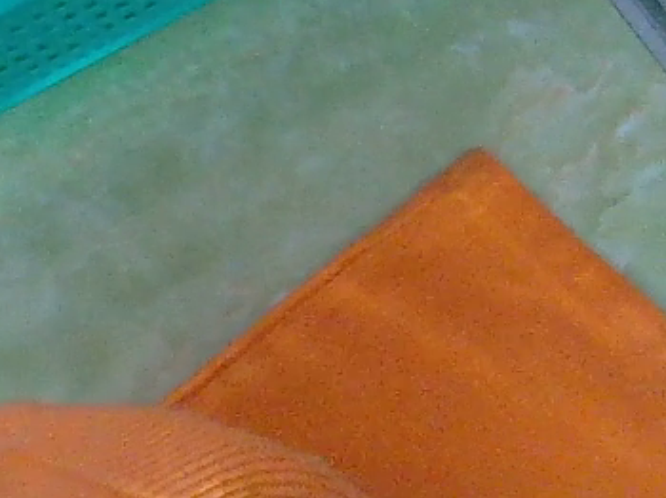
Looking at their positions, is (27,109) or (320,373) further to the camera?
(27,109)

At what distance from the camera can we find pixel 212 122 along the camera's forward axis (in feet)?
1.223

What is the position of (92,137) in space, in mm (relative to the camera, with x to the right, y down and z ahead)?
(-124, -57, 379)

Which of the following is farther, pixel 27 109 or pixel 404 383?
pixel 27 109

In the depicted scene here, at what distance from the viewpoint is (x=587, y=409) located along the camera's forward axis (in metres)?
0.312

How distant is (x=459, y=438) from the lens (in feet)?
1.039

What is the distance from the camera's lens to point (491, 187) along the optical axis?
13.54 inches

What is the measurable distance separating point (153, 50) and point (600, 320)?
0.846 feet

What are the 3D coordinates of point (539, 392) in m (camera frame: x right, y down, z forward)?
(0.088, 0.062, 0.317)

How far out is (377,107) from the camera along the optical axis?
364 millimetres

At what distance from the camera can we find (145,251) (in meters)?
0.360

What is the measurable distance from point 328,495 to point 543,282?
0.260 meters

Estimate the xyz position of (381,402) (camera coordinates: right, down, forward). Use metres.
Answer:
(0.021, 0.067, 0.324)

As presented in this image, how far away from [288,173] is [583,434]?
17.8 cm

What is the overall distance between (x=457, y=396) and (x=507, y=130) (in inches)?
5.02

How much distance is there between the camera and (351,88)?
368 millimetres

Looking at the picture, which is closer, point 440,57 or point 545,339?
point 545,339

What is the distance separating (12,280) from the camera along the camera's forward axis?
36.6cm

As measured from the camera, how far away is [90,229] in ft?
1.204

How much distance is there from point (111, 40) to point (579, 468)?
297 mm

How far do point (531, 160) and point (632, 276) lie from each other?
0.069 meters
